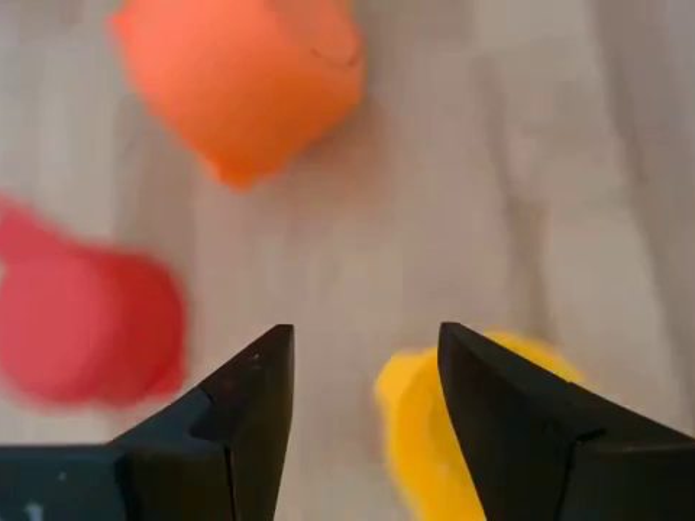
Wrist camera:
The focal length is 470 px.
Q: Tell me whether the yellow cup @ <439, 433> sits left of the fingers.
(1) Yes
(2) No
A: 2
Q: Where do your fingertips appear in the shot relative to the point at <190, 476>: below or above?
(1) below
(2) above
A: 2
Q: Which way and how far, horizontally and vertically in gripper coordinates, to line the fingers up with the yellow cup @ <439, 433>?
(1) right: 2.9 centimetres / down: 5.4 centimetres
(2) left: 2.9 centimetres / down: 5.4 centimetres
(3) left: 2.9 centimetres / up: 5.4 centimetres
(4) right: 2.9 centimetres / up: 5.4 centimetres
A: 1
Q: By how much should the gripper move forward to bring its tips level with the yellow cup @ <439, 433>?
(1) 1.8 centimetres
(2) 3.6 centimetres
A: 2
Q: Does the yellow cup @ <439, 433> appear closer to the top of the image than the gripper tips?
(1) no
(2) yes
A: 1
